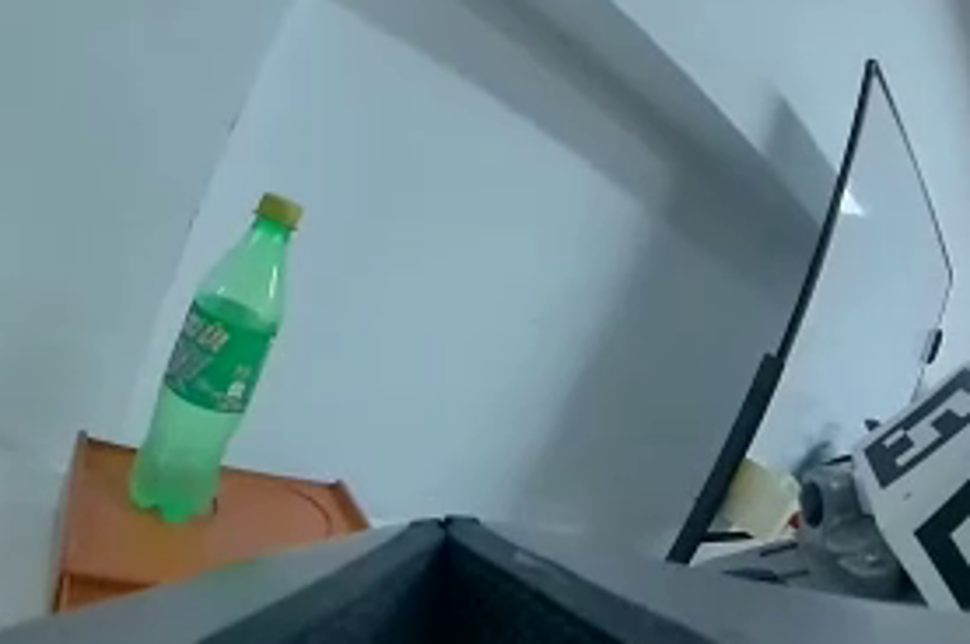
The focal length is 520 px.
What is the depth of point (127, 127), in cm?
40.1
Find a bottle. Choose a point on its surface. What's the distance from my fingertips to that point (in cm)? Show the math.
Where the fingertips would meet: at (465, 509), depth ≈ 11.0 cm
Bottle: at (225, 369), depth ≈ 32.4 cm
Forward = object depth - fingertip depth = 32.4 - 11.0 = 21.4 cm
Right of the fingertips ≈ -13.9 cm
Down from the fingertips ≈ 1.2 cm
Distance = sqrt(forward^2 + right^2 + down^2) = sqrt(21.4^2 + (-13.9)^2 + 1.2^2) = 25.5 cm
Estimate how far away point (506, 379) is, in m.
0.888
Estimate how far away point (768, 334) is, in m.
1.277
